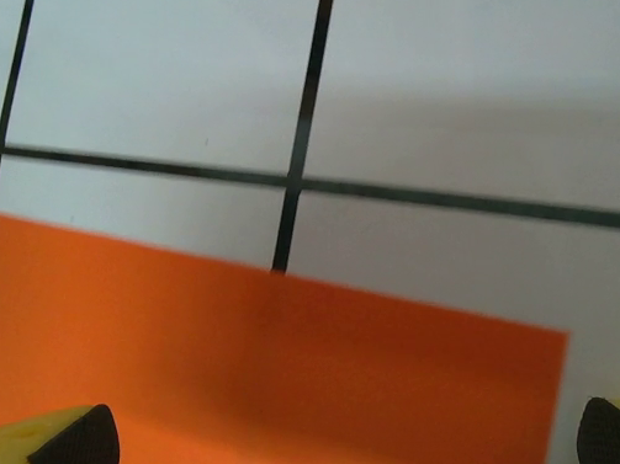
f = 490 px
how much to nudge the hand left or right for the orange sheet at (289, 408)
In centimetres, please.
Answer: Left by 1.3 centimetres.
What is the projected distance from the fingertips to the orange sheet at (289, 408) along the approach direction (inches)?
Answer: About 0.7 inches.
